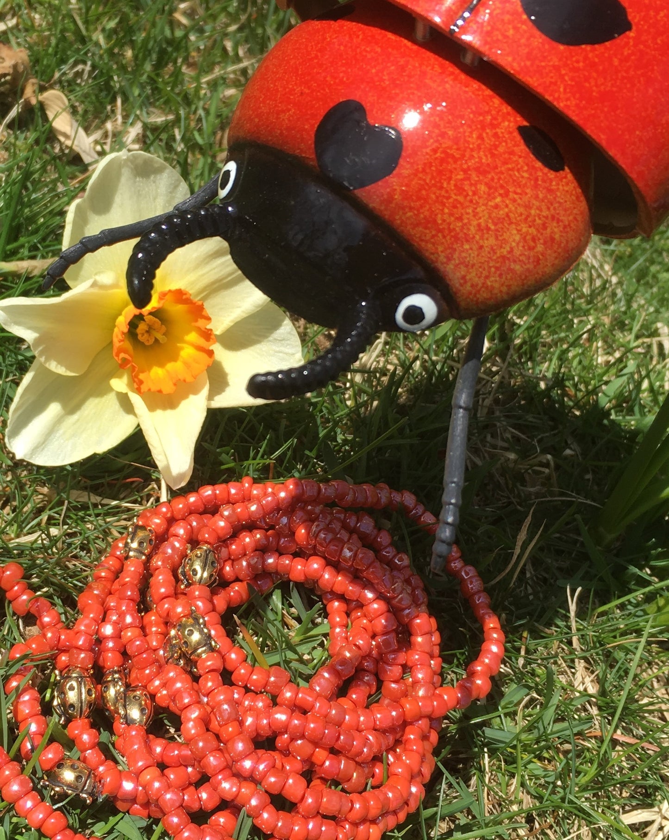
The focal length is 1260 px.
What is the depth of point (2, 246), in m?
0.321
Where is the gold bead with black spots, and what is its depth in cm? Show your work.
Pixel: (74, 695)
Opposite edges: (65, 725), (80, 668)
Apparent size = √((80 − 65)² + (725 − 668)²) = 59 px
True size ≈ 1.2 cm
Depth = focal length × true size ÷ apparent size = 1260 × 1.2 ÷ 59 = 25.6 cm
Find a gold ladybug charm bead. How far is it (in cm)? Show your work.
Pixel: (189, 642)
Opposite edges: (175, 663), (203, 617)
Apparent size = √((203 − 175)² + (663 − 617)²) = 54 px
True size ≈ 1.2 cm
Depth = focal length × true size ÷ apparent size = 1260 × 1.2 ÷ 54 = 28.0 cm
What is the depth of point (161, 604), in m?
0.278
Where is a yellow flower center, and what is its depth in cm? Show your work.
Pixel: (164, 342)
Opposite edges: (129, 370), (205, 309)
Apparent size = √((205 − 129)² + (370 − 309)²) = 97 px
True size ≈ 2.2 cm
Depth = focal length × true size ÷ apparent size = 1260 × 2.2 ÷ 97 = 28.6 cm
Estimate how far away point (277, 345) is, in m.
0.292
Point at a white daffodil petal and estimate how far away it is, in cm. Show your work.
Pixel: (120, 207)
Opposite edges: (65, 275), (159, 158)
Apparent size = √((159 − 65)² + (275 − 158)²) = 150 px
True size ≈ 3.3 cm
Depth = focal length × true size ÷ apparent size = 1260 × 3.3 ÷ 150 = 27.7 cm
